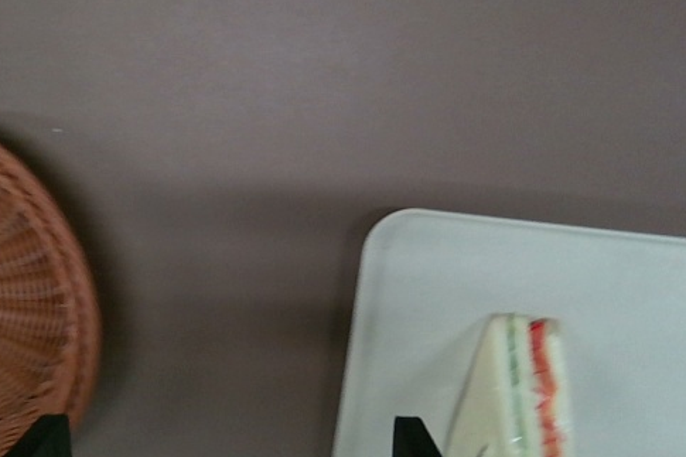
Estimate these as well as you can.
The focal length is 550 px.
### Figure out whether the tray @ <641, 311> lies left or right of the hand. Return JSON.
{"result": "right"}

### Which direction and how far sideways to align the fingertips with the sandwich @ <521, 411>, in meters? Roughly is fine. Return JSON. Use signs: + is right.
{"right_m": 0.17}

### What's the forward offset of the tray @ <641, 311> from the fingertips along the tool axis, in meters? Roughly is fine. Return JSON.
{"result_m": 0.23}

